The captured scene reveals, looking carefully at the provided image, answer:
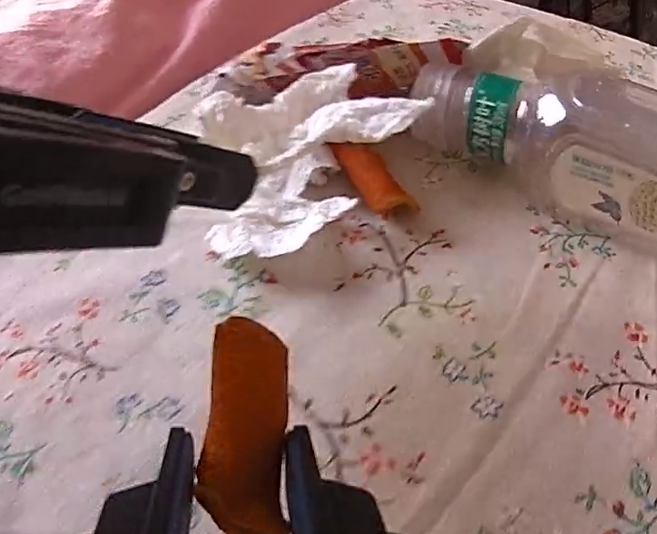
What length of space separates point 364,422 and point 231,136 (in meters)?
0.117

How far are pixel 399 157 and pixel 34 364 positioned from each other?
19.0 centimetres

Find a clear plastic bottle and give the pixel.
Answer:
[603, 148]

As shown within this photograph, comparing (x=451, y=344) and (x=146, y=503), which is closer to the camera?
(x=146, y=503)

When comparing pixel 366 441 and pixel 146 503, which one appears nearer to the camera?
pixel 146 503

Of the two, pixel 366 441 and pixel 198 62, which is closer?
pixel 366 441

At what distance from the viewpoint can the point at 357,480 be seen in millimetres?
154

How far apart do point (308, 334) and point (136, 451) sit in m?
0.071

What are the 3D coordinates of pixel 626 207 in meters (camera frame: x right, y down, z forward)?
(0.122, -0.026, 0.203)

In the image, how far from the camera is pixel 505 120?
222 mm

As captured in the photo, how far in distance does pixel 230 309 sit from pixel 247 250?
0.024m

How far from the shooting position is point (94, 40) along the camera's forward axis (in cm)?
33.4

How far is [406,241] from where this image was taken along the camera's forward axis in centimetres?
22.6

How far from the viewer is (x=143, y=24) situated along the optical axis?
35.7 cm

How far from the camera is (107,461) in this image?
0.518 feet

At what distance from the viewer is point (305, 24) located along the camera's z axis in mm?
398

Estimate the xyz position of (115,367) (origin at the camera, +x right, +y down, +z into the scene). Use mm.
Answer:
(-75, 36, 186)

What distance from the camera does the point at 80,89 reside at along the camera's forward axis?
31.2 cm
